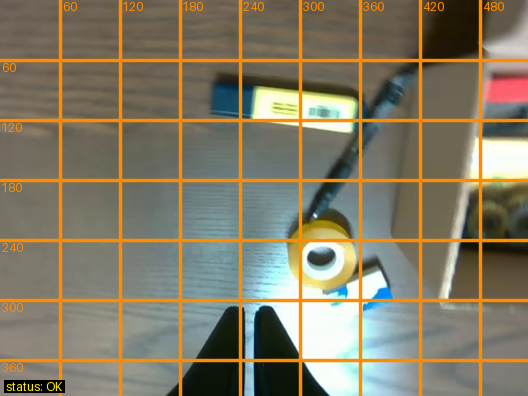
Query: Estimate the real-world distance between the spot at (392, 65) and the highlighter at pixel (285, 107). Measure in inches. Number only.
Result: 3.3
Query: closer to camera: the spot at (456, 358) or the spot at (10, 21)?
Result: spot at (10, 21)
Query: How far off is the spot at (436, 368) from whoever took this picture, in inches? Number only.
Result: 13.4
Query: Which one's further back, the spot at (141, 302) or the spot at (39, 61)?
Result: spot at (141, 302)
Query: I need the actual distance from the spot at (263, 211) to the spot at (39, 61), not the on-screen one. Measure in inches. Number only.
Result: 8.7
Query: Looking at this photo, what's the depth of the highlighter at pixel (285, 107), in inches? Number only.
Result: 10.5
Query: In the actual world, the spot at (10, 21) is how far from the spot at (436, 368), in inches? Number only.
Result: 18.7
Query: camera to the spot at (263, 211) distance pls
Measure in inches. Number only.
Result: 12.0
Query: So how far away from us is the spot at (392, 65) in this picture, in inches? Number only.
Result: 10.6
